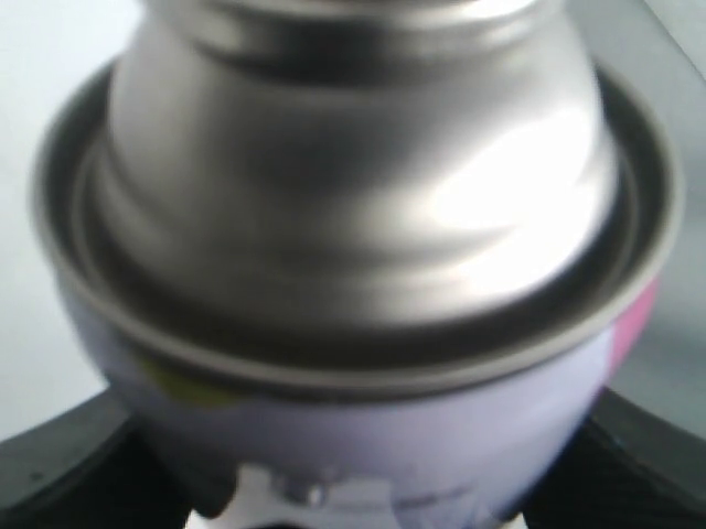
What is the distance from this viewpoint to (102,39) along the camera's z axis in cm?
20.8

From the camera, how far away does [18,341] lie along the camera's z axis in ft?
0.587

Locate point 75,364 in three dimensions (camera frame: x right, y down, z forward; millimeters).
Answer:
(-97, 43, 192)

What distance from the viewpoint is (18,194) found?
0.182 meters

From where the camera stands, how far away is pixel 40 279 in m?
0.185

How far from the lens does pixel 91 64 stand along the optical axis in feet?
0.671

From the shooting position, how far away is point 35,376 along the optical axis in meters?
0.182

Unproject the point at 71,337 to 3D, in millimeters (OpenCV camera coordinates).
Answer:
(-98, 33, 191)

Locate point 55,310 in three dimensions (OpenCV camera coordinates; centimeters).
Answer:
(-10.2, 2.3, 18.8)

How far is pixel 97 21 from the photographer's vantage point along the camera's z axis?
20.7 centimetres

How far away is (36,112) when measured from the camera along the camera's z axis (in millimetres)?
188

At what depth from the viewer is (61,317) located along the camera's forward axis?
18.9 centimetres
